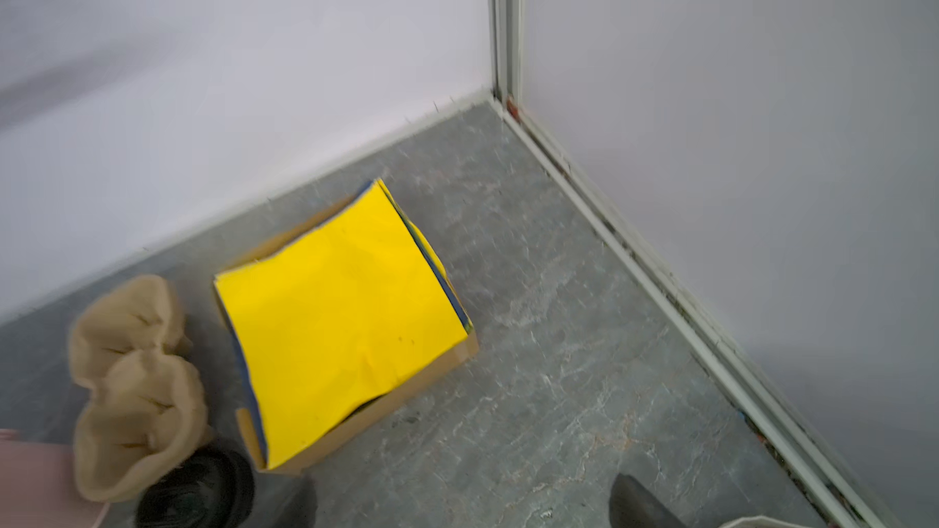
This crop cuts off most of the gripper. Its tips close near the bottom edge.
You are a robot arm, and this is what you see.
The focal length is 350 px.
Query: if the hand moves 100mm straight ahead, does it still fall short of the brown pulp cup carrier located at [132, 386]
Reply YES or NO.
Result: YES
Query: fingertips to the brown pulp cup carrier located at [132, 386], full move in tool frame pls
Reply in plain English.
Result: You'd move 310mm left, 125mm down and 194mm forward.
